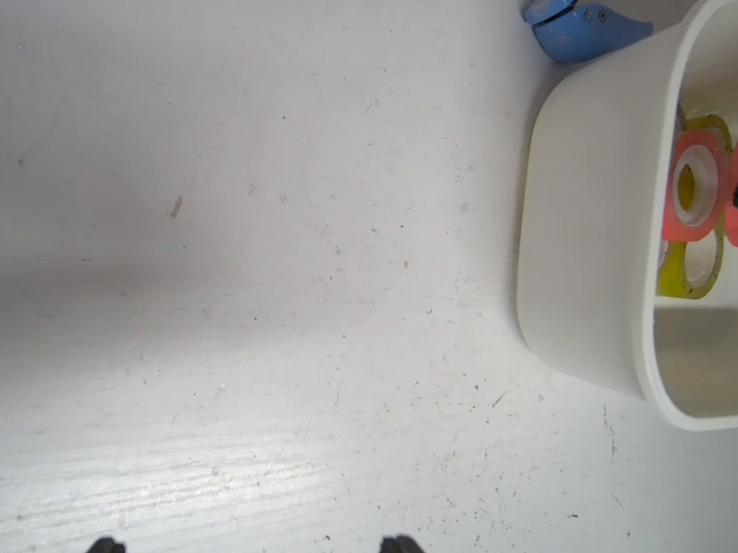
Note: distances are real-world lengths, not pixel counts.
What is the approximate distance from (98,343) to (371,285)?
11.4 cm

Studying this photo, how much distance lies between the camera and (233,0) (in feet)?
0.522

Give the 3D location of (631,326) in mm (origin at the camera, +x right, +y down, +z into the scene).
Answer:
(90, 18, 188)

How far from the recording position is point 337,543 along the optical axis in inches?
7.74

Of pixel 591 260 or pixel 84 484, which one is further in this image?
pixel 591 260

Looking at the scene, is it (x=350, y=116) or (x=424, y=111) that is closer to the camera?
(x=350, y=116)

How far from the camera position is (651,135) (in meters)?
0.188

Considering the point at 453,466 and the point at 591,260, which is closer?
the point at 591,260

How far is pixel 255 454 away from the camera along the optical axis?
0.562 feet

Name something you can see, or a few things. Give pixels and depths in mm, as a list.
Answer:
- table (108,258): 136 mm

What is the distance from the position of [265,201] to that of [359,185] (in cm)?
4.3

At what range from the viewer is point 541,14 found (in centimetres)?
23.8

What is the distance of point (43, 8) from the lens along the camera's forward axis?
0.123 m

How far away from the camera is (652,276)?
0.185 m

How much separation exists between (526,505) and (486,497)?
3.3 cm

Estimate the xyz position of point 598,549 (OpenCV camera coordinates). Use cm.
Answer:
(13.7, 16.0, 31.1)

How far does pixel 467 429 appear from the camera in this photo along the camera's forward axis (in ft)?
0.784

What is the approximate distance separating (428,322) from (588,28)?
14.5 centimetres
